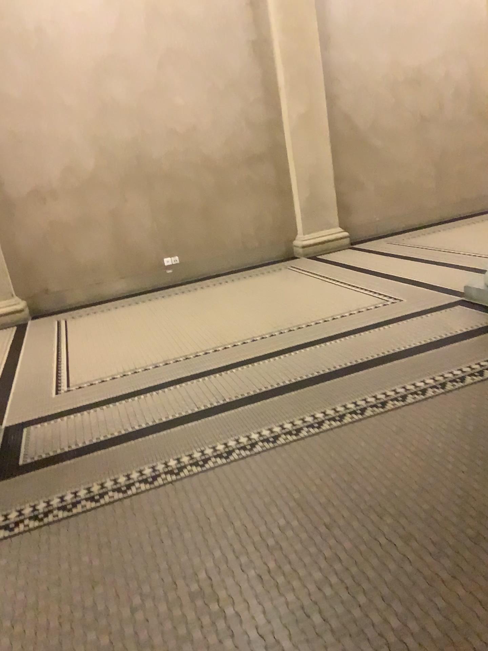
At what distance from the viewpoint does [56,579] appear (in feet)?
6.57

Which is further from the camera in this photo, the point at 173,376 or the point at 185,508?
the point at 173,376

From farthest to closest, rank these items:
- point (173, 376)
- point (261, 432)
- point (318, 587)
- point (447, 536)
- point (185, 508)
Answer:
point (173, 376)
point (261, 432)
point (185, 508)
point (447, 536)
point (318, 587)

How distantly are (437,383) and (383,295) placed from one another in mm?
1811

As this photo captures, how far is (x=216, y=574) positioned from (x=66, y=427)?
170 cm

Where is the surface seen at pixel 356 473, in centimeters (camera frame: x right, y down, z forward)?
(49, 67, 234)

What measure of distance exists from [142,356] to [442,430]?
2.49 meters

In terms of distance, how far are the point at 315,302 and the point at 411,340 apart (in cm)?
135

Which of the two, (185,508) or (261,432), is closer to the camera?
(185,508)

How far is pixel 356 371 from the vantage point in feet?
11.2

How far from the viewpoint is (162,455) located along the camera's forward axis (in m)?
2.76

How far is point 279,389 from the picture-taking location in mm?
3342

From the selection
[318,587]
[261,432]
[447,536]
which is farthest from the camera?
[261,432]

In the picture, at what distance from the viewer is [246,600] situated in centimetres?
177

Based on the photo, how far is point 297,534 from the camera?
2035 millimetres

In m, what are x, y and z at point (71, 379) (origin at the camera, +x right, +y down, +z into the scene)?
(-1.31, 0.46, 4.11)

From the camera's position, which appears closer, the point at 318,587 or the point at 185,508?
the point at 318,587

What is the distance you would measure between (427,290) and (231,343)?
178 cm

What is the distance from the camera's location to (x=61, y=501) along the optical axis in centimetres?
252

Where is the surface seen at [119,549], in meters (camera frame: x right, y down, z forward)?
(-0.48, 0.91, 2.12)

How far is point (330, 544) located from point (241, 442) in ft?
2.80

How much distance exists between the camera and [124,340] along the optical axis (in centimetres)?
483

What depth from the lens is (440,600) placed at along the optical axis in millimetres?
1647
